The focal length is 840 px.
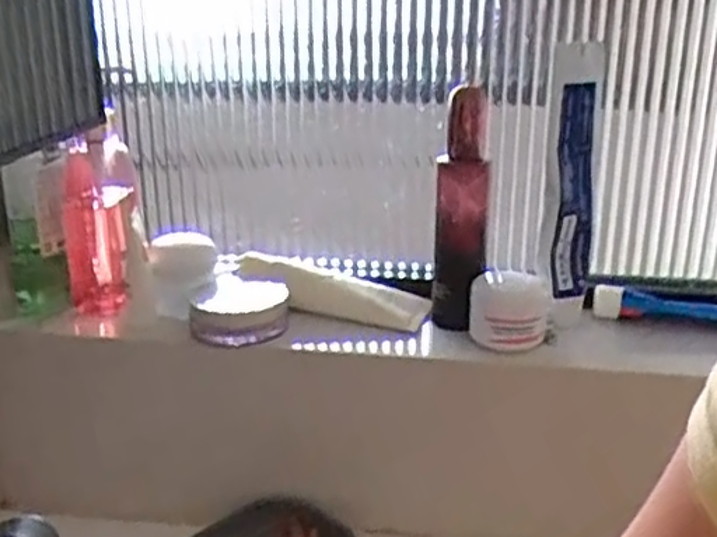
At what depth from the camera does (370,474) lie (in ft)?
2.242

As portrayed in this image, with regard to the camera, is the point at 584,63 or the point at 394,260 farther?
the point at 394,260

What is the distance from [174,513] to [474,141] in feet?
1.204

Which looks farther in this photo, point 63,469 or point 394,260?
point 394,260

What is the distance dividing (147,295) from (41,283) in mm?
94

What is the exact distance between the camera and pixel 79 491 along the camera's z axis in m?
0.627

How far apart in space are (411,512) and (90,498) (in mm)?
254

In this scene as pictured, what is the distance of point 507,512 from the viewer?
0.705 m

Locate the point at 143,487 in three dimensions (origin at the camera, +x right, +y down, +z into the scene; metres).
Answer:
(-0.163, 0.166, 0.642)

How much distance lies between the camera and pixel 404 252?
716 mm

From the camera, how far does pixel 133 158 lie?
0.698 m

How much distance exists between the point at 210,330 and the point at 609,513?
14.48 inches

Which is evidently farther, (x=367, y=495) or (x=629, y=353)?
(x=367, y=495)

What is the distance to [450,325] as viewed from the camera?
0.644m

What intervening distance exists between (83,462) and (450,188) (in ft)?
1.095

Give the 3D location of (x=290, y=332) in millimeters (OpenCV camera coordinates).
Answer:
(-51, 47, 629)

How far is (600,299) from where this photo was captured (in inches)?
26.11

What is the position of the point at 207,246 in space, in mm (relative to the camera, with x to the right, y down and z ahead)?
(-123, -18, 692)

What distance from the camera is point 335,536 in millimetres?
615

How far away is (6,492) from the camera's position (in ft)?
1.975

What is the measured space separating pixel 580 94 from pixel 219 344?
319 millimetres
